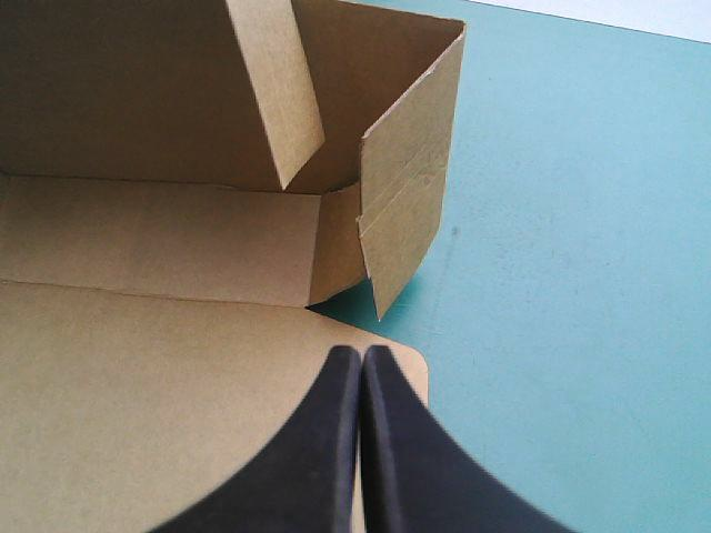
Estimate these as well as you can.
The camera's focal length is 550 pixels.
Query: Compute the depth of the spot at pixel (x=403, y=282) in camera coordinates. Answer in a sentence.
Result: The scene depth at the spot at pixel (x=403, y=282) is 42.3 centimeters.
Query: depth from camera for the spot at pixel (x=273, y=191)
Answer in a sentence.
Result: The depth of the spot at pixel (x=273, y=191) is 47.4 centimeters.
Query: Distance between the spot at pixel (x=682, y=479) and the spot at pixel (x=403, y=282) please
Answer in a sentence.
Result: The 3D distance between the spot at pixel (x=682, y=479) and the spot at pixel (x=403, y=282) comes to 23.5 centimeters.
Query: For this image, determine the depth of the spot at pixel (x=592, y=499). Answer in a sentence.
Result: The picture puts the spot at pixel (x=592, y=499) at a depth of 37.4 centimeters.
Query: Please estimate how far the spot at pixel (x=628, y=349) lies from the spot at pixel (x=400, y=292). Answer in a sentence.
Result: Between the spot at pixel (x=628, y=349) and the spot at pixel (x=400, y=292), the distance is 18.3 centimeters.
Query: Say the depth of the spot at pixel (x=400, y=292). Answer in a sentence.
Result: The z-distance from the camera to the spot at pixel (x=400, y=292) is 45.3 centimeters.
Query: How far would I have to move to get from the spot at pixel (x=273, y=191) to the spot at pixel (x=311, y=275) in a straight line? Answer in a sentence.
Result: The straight-line distance between the spot at pixel (x=273, y=191) and the spot at pixel (x=311, y=275) is 8.4 centimeters.
